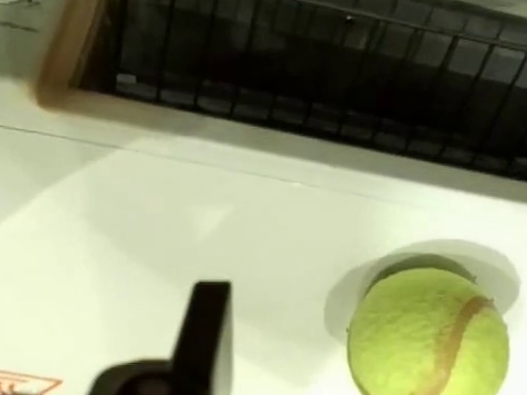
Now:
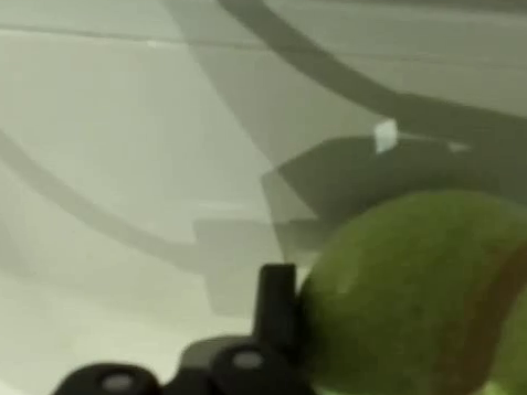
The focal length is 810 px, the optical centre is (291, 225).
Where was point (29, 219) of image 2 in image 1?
[210, 263]
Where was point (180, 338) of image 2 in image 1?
[264, 339]
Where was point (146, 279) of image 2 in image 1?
[259, 303]
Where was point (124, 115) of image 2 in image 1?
[283, 218]
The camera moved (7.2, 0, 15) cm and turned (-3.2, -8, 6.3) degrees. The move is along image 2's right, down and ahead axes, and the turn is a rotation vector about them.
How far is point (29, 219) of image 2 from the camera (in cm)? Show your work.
Match in image 1: (210, 263)
Lens distortion: small
Without the rotation = (210, 263) rotated by (3.2, 8, -6.3) degrees = (325, 220)
Shift in x = 325 - 29 = 296 px
Pixels from centre = 325 - 291 = 34 px
Depth = (focal length × move right - pixels from centre × move ahead) / shift = (810 × 7.2 - 34 × 15) / 296 = (5832 - 510) / 296 = 5322 / 296 = 18.0 cm
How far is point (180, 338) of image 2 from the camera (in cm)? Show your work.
Match in image 1: (264, 339)
Lens distortion: small
Without the rotation = (264, 339) rotated by (3.2, 8, -6.3) degrees = (387, 290)
Shift in x = 387 - 180 = 207 px
Pixels from centre = 387 - 291 = 96 px
Depth = (focal length × move right - pixels from centre × move ahead) / shift = (810 × 7.2 - 96 × 15) / 207 = (5832 - 1440) / 207 = 4392 / 207 = 21.2 cm
